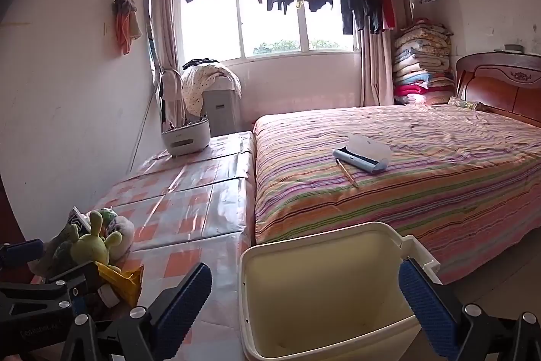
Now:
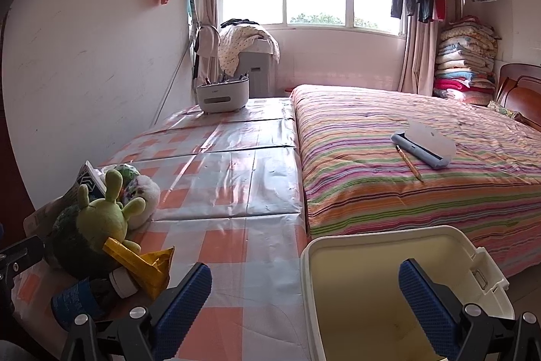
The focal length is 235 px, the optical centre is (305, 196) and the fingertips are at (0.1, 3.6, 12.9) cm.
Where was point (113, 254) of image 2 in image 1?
[99, 273]
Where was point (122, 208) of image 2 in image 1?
[104, 240]
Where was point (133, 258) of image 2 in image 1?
[114, 275]
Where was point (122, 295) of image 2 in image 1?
[109, 305]
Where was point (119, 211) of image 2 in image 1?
[102, 242]
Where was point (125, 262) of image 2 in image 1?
[109, 278]
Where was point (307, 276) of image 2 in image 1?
[241, 277]
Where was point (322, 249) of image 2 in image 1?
[257, 256]
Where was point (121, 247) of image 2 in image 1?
[105, 268]
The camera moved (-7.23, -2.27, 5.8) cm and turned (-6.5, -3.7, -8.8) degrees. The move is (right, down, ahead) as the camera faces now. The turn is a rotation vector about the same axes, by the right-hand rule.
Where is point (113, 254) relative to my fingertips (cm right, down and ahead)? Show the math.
Match in image 1: (99, 273)
Lens distortion: large, but it has little effect on this depth
Without the rotation = (99, 273) rotated by (6.5, 3.7, 8.8) degrees = (122, 213)
Parallax in y = 213 - 254 = -41 px
Pixels from centre = 213 - 196 = 17 px
Depth = (focal length · move down - pixels from centre · move ahead) / parallax = (235 · (-2.27) - 17 · 5.8) / (-41) = (-533.45 - 98.6) / (-41) = -632.05 / (-41) = 15.4 cm
Right of the camera ≈ -17.2 cm
Down from the camera ≈ 5.2 cm
From the fingertips = (right, down, depth) - fingertips = (-17.2, 5.2, 15.4) - (0.1, 3.6, 12.9) = (-17.3, 1.6, 2.5) cm
Would closing now pinch that exact spot? no
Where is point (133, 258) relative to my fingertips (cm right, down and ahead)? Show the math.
Match in image 1: (114, 275)
Lens distortion: too large to triangulate
Depth by eye ≈ 17.4 cm
Right of the camera ≈ -16.4 cm
Down from the camera ≈ 5.9 cm
From the fingertips = (right, down, depth) - fingertips = (-16.4, 5.9, 17.4) - (0.1, 3.6, 12.9) = (-16.5, 2.3, 4.5) cm
Would closing now pinch that exact spot? no
